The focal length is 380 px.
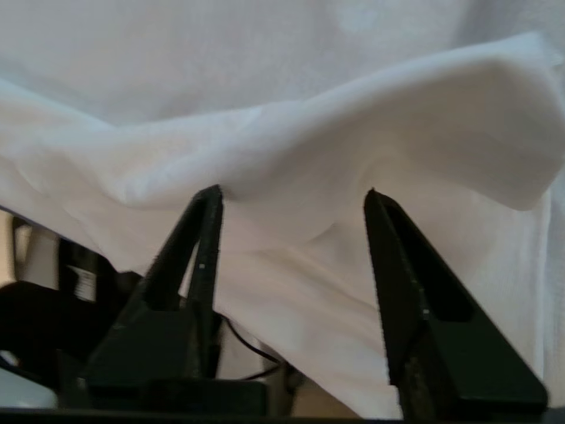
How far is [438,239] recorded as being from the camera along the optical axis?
0.131 metres

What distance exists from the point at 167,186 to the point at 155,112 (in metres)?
0.031

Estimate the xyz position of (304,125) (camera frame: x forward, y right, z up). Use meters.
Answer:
(0.119, 0.007, 0.027)

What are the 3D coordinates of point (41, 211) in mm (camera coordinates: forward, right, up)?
(189, -125, 0)

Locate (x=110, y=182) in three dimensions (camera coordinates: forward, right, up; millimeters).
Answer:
(152, -70, 12)

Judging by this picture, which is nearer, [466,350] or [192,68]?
[466,350]

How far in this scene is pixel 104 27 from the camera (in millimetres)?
142

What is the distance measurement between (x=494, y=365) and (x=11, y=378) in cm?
39.4

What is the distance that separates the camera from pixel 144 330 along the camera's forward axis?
0.072 meters

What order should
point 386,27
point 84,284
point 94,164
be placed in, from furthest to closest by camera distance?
point 84,284, point 94,164, point 386,27

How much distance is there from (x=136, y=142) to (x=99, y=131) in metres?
0.027

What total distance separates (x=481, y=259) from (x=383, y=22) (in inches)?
3.31

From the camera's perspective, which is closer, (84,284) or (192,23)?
(192,23)

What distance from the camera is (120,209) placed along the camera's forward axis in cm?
16.4

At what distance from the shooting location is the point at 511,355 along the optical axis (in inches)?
2.86

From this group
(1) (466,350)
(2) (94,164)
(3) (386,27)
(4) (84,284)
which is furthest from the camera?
(4) (84,284)

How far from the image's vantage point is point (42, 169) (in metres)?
0.168

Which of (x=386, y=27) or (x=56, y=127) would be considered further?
(x=56, y=127)

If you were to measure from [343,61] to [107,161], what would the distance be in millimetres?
98

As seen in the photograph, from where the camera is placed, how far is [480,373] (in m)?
0.069

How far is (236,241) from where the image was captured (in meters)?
0.154

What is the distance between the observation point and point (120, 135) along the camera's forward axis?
0.149 meters

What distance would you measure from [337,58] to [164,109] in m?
0.069
